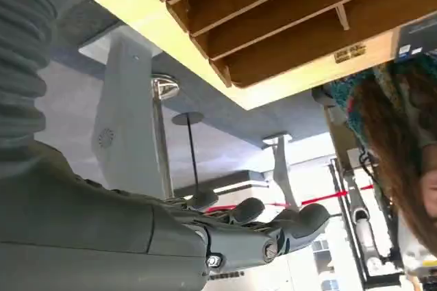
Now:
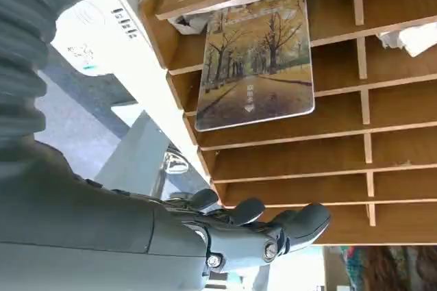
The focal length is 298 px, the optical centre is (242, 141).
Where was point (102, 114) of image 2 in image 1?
[72, 60]
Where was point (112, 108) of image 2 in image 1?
[81, 50]
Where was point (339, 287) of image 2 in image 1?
[349, 151]
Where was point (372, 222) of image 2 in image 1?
[345, 26]
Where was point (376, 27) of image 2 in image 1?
out of view
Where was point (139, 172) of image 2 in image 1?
[133, 105]
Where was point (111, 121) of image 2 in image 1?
[86, 64]
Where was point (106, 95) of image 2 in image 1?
[67, 38]
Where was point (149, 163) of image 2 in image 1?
[140, 93]
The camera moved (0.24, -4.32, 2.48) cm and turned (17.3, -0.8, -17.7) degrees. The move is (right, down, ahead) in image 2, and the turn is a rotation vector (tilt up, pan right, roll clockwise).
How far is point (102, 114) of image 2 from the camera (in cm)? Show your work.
In image 1: (72, 60)
Lens distortion: small
With the camera's turn undone = (72, 60) rotated by (-17.3, 0.8, 17.7) degrees = (104, 107)
Parallax in y = 107 − 114 = -7 px, too small to triangulate
Estimated depth ≈ 162.1 cm
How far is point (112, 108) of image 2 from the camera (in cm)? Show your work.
In image 1: (81, 50)
Lens distortion: small
With the camera's turn undone = (81, 50) rotated by (-17.3, 0.8, 17.7) degrees = (116, 101)
Parallax in y = 101 − 108 = -7 px, too small to triangulate
Estimated depth ≈ 154.8 cm
